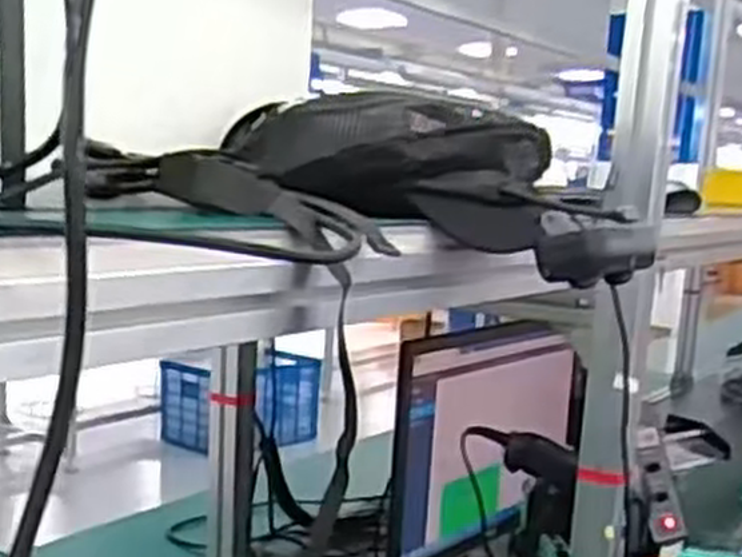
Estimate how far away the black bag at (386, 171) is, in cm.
71.8
